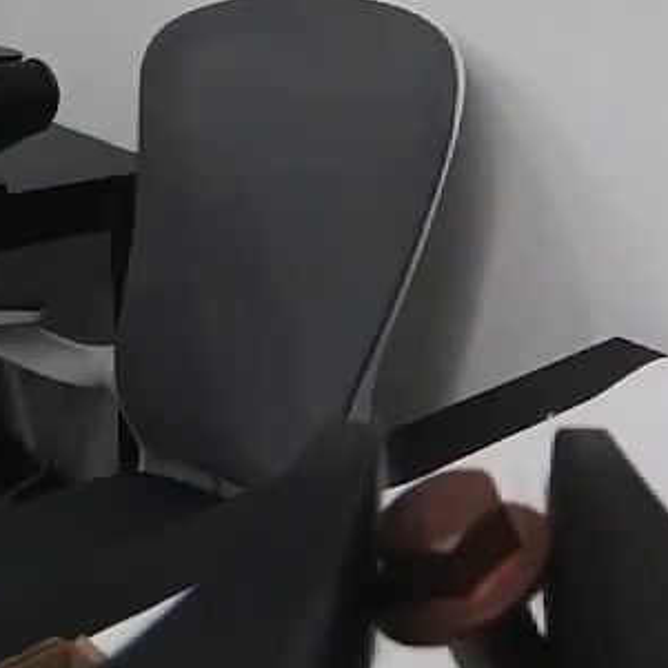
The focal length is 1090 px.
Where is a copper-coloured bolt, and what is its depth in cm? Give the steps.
Position in the image: (444, 560)
Opposite edges: (389, 635), (538, 631)
Size in pixels = sqrt((538 - 389)^2 + (635 - 631)^2) = 149 px
True size ≈ 1.5 cm
Distance = focal length * true size / size in pixels = 1090 * 1.5 / 149 = 11.0 cm
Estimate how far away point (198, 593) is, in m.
0.083
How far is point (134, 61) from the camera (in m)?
1.413
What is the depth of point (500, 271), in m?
1.026
